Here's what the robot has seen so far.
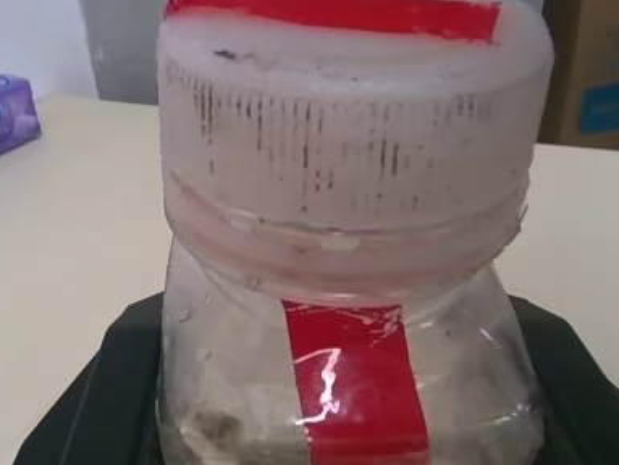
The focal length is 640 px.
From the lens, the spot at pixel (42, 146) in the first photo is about 63.3 cm away.
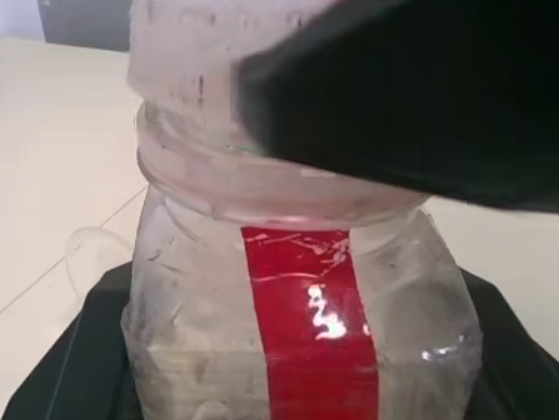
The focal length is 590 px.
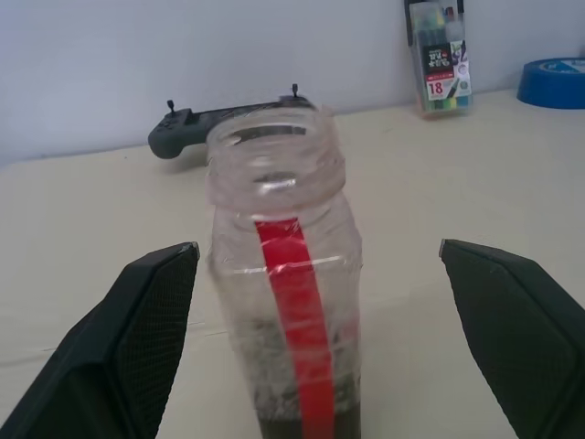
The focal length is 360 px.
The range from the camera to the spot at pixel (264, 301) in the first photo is 6.4 cm.
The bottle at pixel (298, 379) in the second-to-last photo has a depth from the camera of 5.8 cm.
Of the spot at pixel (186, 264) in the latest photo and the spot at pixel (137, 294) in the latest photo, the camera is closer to the spot at pixel (137, 294) in the latest photo.
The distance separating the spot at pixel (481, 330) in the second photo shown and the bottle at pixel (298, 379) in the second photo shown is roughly 2.2 cm.
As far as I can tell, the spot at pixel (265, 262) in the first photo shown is 6.0 cm from the camera.
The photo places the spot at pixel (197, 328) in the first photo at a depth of 6.6 cm.
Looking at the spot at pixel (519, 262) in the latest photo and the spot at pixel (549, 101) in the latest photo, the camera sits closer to the spot at pixel (519, 262) in the latest photo.
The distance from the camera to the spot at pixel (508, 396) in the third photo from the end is 6.5 cm.
